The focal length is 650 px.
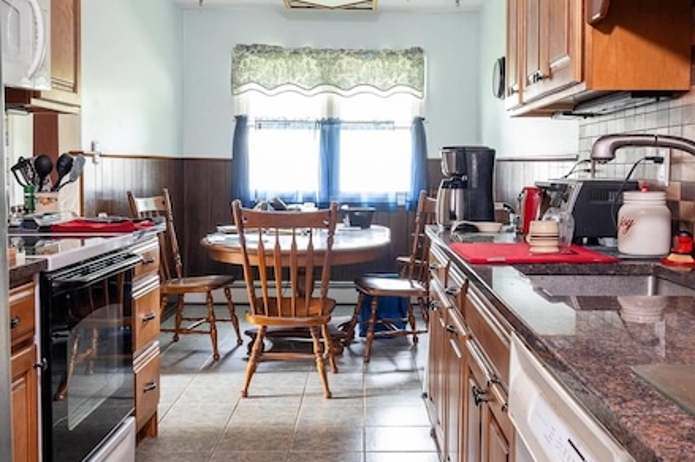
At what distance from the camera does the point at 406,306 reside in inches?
178

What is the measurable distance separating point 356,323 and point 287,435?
144 cm

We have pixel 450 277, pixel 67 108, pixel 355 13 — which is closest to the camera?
pixel 450 277

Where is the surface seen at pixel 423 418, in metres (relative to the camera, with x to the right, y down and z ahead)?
(0.35, 0.85, 3.00)

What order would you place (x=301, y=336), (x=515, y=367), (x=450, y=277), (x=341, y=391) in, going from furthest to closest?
(x=301, y=336) → (x=341, y=391) → (x=450, y=277) → (x=515, y=367)

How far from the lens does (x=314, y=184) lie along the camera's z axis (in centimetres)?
552

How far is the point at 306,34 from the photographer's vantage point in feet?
18.0

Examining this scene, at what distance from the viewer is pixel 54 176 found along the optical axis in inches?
133

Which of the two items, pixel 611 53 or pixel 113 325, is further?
pixel 113 325

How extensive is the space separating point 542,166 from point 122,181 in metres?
2.60

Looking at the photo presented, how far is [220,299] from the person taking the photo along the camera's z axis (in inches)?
221

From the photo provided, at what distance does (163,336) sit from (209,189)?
1.51 metres

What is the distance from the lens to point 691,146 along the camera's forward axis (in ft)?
5.07

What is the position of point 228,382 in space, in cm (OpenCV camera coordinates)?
(-63, 80, 356)

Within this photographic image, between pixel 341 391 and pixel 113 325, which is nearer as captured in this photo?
pixel 113 325

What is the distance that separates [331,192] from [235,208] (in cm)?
238

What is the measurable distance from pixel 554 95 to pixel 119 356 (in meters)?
1.71

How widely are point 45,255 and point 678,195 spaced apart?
5.90ft

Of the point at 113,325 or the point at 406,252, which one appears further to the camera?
the point at 406,252

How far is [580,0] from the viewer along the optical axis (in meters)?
1.76

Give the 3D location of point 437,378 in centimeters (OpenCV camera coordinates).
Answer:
(35, 57, 252)

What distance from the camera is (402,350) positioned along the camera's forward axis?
4164 mm

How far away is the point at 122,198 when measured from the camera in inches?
168
